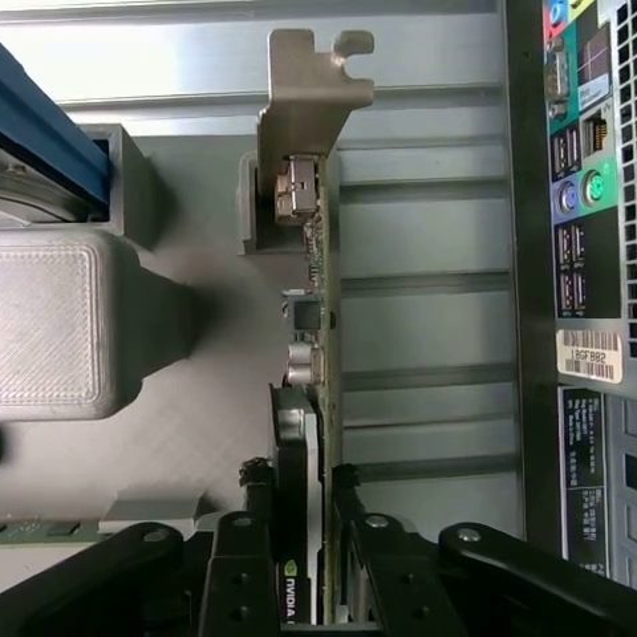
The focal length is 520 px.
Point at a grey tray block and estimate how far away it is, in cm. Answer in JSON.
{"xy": [20, 325], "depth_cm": 7.5}
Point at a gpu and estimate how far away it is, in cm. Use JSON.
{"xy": [320, 320], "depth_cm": 14.7}
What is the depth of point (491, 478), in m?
0.223
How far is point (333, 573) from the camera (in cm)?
13.3
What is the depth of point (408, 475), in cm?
22.4
